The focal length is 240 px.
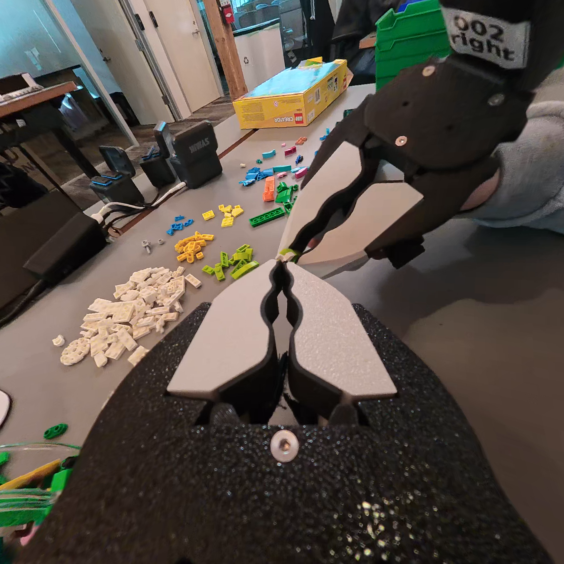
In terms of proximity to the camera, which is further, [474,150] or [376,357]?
[474,150]

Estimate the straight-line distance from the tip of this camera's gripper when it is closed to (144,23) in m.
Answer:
4.915

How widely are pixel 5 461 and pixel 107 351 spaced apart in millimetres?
94

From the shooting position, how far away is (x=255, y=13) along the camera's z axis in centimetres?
413.7

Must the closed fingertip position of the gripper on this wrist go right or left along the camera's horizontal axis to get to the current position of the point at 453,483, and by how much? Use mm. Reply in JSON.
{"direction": "right", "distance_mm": 32}

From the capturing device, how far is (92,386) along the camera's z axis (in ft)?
0.689

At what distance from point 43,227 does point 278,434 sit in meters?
0.518

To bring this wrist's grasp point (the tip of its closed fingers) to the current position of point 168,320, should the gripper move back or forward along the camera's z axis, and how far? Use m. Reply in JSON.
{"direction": "forward", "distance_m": 0.097}

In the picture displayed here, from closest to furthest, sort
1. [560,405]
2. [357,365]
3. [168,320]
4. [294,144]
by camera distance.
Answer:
[357,365], [560,405], [168,320], [294,144]

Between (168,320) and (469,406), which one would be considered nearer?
(469,406)

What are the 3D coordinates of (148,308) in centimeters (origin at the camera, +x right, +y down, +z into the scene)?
(-13.8, 2.8, 24.5)

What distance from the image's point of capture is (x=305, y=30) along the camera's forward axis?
13.246 feet

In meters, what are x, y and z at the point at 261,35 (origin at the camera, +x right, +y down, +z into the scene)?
(-0.299, -3.555, 3.419)

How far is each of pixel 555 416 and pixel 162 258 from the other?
0.378 meters

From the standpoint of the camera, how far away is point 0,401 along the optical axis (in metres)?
0.215

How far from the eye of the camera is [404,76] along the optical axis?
13.7 centimetres

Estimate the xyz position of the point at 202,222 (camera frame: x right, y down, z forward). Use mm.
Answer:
(-119, -88, 352)

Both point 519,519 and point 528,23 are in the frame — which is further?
point 528,23

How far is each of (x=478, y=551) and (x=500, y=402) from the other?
151mm

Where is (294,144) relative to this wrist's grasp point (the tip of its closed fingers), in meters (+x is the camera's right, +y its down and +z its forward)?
(0.024, -0.267, 0.332)

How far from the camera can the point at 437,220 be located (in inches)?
4.74

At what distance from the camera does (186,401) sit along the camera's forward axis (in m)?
0.061

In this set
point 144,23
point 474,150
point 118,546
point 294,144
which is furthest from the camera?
point 144,23

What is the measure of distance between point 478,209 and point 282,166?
1.002ft

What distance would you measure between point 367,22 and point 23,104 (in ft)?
6.225

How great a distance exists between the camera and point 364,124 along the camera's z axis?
14.3 cm

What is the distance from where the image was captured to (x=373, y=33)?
1468mm
